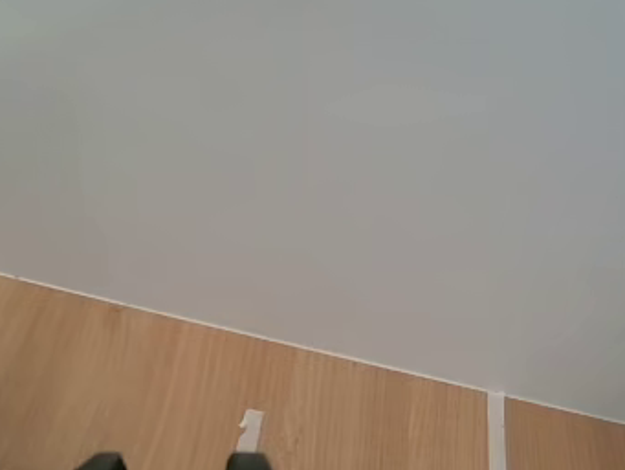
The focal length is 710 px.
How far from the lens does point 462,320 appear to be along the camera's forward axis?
45.6 centimetres

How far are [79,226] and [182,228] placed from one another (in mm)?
70

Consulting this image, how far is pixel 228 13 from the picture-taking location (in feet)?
1.055

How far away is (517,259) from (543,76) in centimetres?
12.0

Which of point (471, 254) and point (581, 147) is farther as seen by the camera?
point (471, 254)

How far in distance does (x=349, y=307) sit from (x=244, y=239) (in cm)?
8.5

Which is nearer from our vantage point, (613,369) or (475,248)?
(475,248)

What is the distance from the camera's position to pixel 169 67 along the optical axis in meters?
0.347

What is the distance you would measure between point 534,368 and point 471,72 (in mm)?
236

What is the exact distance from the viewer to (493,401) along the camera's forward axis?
503 millimetres

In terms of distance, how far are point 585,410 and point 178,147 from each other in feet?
1.111

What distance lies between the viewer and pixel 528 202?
1.238 ft

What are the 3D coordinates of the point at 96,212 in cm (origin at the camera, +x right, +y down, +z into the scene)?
(-13.3, -1.4, 43.2)

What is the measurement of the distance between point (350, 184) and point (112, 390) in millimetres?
207

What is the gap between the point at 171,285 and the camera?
47.4 centimetres

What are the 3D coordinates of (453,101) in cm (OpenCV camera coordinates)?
(6.4, -6.1, 33.8)

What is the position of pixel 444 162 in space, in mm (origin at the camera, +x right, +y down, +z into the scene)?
(66, -36, 366)

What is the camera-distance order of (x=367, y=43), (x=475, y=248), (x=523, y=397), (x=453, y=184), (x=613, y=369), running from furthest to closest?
(x=523, y=397)
(x=613, y=369)
(x=475, y=248)
(x=453, y=184)
(x=367, y=43)

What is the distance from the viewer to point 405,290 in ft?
1.455

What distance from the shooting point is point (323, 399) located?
0.476 metres

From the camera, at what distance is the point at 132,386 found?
45.3 cm

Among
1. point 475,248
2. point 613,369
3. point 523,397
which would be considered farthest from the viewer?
point 523,397

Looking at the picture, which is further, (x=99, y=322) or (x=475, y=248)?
(x=99, y=322)
